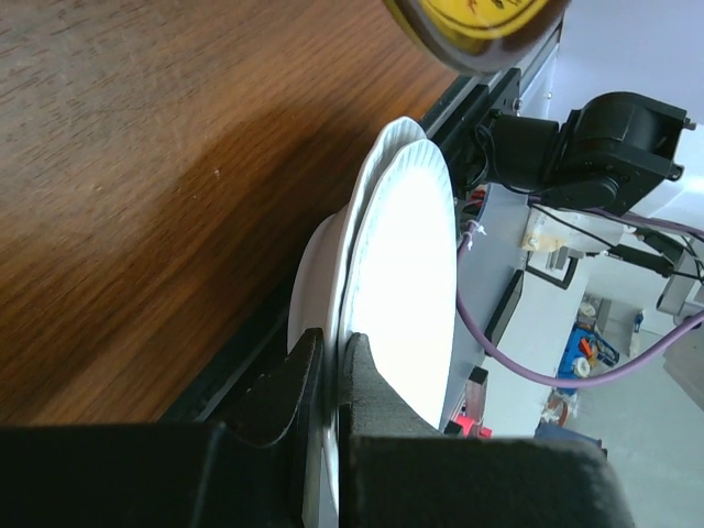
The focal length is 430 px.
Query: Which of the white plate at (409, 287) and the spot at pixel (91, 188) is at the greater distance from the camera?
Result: the white plate at (409, 287)
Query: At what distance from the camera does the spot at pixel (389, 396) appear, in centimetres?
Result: roughly 8.7 centimetres
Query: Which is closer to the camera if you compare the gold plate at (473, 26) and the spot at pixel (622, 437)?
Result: the gold plate at (473, 26)
